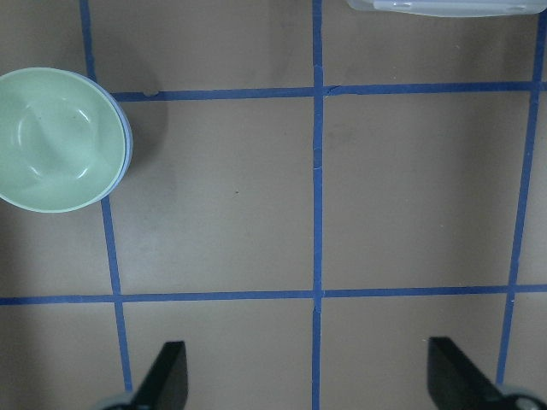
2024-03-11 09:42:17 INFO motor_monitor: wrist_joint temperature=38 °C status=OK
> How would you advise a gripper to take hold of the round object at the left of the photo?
Pinch its rim gently.
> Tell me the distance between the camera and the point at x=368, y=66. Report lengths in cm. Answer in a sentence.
It's 42.6cm away.
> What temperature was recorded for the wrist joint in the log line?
38 °C
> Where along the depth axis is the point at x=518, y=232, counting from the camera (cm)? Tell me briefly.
46.8cm from the camera.
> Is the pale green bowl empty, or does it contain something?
The pale green bowl is empty.
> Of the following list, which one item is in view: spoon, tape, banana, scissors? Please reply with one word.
Tape
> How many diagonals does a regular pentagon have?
A regular pentagon has five diagonals.
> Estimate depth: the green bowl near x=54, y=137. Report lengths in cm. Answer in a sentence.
It's 42.5cm away.
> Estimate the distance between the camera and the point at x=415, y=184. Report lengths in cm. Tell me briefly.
About 45.3cm from the camera.
